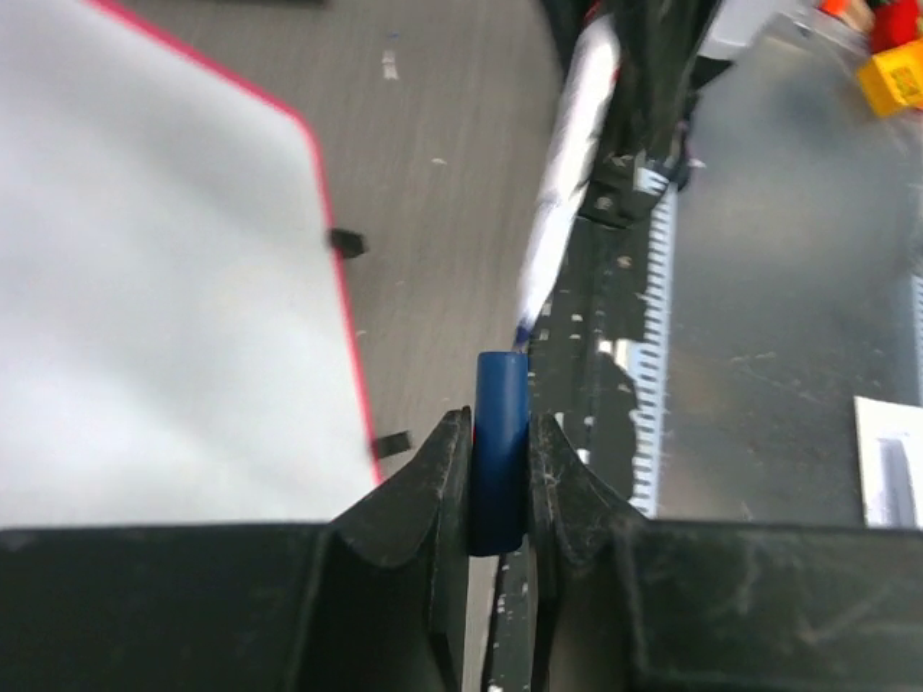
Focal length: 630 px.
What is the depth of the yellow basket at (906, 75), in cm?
76.7
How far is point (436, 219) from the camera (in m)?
0.492
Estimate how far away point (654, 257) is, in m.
0.569
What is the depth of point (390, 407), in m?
0.444
